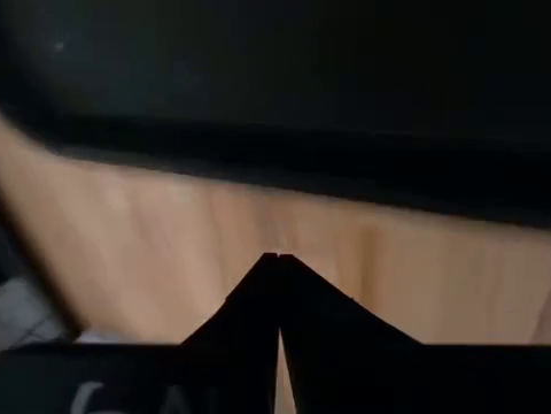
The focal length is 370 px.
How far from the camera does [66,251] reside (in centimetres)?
30.4

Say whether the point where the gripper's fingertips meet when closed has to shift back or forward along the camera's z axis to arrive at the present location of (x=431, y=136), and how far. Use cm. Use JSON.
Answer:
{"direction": "forward", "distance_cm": 3.6}

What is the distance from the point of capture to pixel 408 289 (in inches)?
7.56

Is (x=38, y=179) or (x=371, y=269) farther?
(x=38, y=179)

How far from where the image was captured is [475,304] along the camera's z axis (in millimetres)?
183

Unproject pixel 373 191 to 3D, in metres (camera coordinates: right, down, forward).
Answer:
(0.039, -0.006, 0.152)

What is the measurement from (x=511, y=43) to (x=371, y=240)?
96 mm

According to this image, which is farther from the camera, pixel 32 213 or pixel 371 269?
pixel 32 213

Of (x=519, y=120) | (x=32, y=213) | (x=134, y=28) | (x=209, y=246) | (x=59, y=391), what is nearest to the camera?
(x=59, y=391)

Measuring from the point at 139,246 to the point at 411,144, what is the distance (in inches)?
7.59

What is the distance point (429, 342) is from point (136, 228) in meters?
0.194

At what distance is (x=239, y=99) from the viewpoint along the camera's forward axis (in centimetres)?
16.6

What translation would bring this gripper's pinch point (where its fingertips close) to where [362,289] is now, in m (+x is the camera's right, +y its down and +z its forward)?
(0.044, 0.024, 0.094)

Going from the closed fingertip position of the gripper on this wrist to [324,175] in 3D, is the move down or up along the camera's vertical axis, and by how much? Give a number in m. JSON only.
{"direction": "up", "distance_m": 0.033}

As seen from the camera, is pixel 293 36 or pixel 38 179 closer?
pixel 293 36

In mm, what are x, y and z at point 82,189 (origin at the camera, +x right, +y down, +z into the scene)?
(-133, -12, 246)

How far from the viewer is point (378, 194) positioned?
0.495 feet

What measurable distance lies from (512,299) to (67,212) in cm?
28.4

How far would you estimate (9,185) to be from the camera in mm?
279

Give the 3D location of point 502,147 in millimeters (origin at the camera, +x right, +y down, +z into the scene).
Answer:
(81, -21, 139)

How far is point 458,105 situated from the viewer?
136mm

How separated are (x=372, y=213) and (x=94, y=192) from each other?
0.181 metres

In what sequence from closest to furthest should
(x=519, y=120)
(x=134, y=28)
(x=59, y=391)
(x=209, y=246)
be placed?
(x=59, y=391) → (x=519, y=120) → (x=134, y=28) → (x=209, y=246)

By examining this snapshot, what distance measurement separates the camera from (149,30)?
0.162 meters

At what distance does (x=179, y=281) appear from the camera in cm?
26.5

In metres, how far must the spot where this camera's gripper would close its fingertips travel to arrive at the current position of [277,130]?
0.080

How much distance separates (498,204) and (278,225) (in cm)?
10.1
